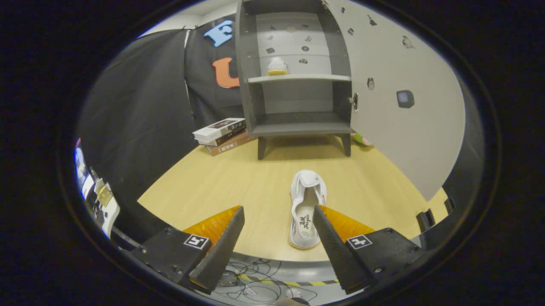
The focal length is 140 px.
Between the surface at (268, 85) and the surface at (346, 157), the one more in the foreground is the surface at (346, 157).
Of the two, the surface at (253, 96) and the surface at (335, 87), the farther is the surface at (335, 87).
The photo places the surface at (268, 182) at a depth of 0.410 meters.
Taking depth into account, the surface at (335, 87) and the surface at (346, 157) are 0.384 meters apart.
Straight-line distance, the surface at (256, 157) to the surface at (268, 182): 0.190 meters.
Seen from the camera, the surface at (256, 157) lies at a depth of 0.567 meters.
Looking through the camera, the surface at (167, 173) is about 0.505 meters away.
